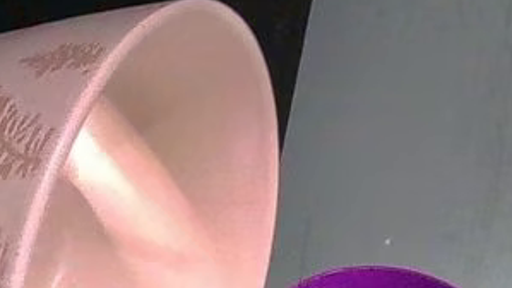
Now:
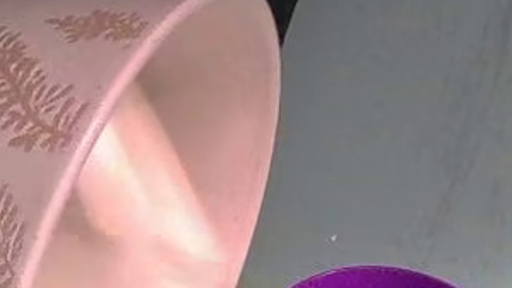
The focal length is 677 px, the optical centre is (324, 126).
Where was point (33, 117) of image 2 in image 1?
[8, 148]
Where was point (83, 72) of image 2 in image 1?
[48, 101]
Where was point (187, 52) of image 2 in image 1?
[173, 73]
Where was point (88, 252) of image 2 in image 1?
[115, 277]
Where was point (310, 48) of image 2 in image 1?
[338, 58]
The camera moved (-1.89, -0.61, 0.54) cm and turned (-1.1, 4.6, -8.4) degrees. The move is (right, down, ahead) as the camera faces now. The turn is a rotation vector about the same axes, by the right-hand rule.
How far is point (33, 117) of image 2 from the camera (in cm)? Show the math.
In image 1: (8, 148)
Lens distortion: small
Corrected for the turn = (8, 148) rotated by (1.1, -4.6, 8.4) degrees = (-60, 83)
Shift in x = -60 - 33 = -93 px
Pixels from centre = -60 - 324 = -384 px
Depth = (focal length × move right - pixels from centre × move ahead) / shift = (677 × (-1.89) - (-384) × 0.54) / (-93) = (-1279.53 - (-207.36)) / (-93) = -1072.17 / (-93) = 11.5 cm
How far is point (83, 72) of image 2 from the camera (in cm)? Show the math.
In image 1: (48, 101)
Lens distortion: small
Corrected for the turn = (48, 101) rotated by (1.1, -4.6, 8.4) degrees = (-10, 41)
Shift in x = -10 - 83 = -93 px
Pixels from centre = -10 - 324 = -334 px
Depth = (focal length × move right - pixels from centre × move ahead) / shift = (677 × (-1.89) - (-334) × 0.54) / (-93) = (-1279.53 - (-180.36)) / (-93) = -1099.17 / (-93) = 11.8 cm
